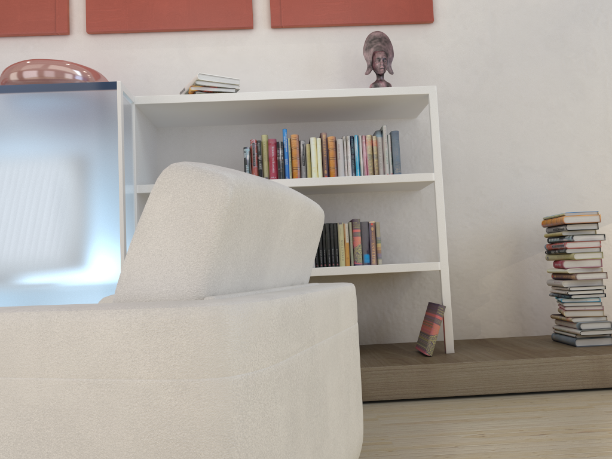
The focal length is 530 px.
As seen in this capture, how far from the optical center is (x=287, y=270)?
4.37 feet

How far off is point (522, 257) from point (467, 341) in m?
0.62

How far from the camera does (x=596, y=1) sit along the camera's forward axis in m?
3.34

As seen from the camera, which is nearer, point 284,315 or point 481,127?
point 284,315

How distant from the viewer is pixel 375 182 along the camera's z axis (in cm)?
275

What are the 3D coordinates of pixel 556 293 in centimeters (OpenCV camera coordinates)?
(138, 35, 292)

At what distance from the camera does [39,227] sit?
246 centimetres

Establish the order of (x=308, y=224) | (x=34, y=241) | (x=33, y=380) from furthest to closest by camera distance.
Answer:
(x=34, y=241), (x=308, y=224), (x=33, y=380)

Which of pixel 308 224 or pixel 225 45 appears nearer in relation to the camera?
pixel 308 224

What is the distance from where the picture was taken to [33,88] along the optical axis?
251 centimetres

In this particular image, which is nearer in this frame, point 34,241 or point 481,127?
point 34,241

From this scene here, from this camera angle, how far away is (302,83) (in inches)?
128

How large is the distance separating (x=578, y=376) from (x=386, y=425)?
102 cm

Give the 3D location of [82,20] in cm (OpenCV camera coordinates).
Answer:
(-136, -127, 323)

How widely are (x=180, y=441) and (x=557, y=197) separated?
119 inches

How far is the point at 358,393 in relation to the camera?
1.45 metres

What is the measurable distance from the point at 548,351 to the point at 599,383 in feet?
0.82

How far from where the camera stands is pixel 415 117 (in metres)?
3.23

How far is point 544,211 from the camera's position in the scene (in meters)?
3.23

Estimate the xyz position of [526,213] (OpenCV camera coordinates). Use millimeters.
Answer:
(1340, -100, 3225)

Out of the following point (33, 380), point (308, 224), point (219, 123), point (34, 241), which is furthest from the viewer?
point (219, 123)

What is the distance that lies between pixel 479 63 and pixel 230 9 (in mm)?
1569

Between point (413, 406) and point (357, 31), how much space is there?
2.22m
